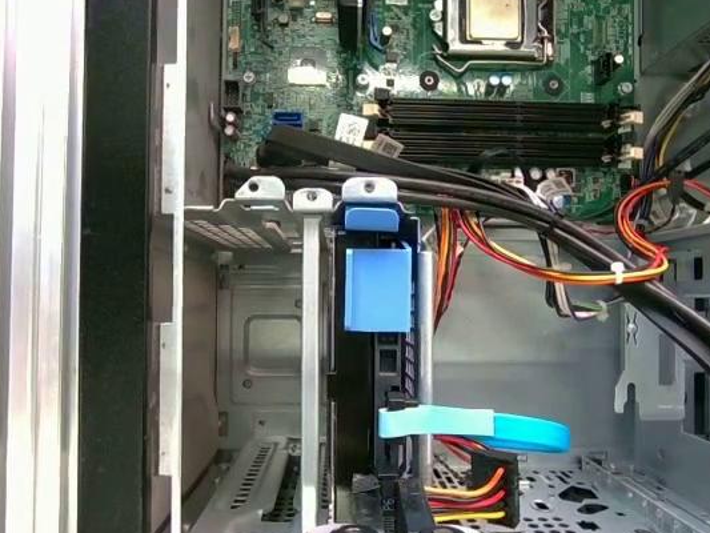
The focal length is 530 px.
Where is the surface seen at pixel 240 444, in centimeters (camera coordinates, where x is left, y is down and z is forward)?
(6.8, 10.6, 30.8)

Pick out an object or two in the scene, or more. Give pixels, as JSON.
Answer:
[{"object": "silver sheet-metal drive cage", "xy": [251, 245]}, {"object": "flat light-blue data cable", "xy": [489, 431]}]

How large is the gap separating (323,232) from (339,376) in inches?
1.88

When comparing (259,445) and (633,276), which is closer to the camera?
(633,276)

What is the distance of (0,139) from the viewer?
32.2 cm

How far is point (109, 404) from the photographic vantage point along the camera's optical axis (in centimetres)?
14.4

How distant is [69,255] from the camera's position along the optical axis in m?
0.319

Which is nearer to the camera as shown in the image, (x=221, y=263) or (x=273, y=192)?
(x=273, y=192)

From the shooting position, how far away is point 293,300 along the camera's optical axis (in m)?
0.318

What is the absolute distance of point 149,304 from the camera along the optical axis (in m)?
0.148

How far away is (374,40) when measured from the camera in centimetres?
30.6

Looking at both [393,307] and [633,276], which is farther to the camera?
[633,276]

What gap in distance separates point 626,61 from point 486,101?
9.4 centimetres

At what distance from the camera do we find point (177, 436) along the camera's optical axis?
0.152 m

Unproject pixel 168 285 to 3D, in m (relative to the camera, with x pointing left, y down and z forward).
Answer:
(0.055, 0.006, 0.155)

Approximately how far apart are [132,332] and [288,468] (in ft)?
0.475

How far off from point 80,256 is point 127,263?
0.043 ft

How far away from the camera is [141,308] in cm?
14.6
